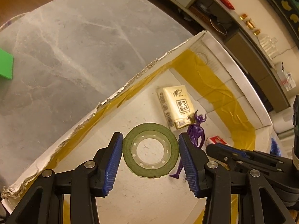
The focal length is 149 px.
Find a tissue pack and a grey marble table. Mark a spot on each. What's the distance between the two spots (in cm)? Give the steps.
Tissue pack: pixel (176, 107), depth ≈ 23.9 cm
Grey marble table: pixel (67, 46), depth ≈ 22.5 cm
Gap across the image ≈ 21.6 cm
Depth gap = 23.9 − 22.5 = 1.4 cm
Straight-line distance = √(gap across the image² + depth gap²) = √(21.6² + 1.4²) = 21.6 cm
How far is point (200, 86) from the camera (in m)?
0.277
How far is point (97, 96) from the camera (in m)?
0.217
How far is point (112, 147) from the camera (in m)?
0.094
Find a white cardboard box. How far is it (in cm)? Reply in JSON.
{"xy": [128, 85], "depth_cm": 10.1}
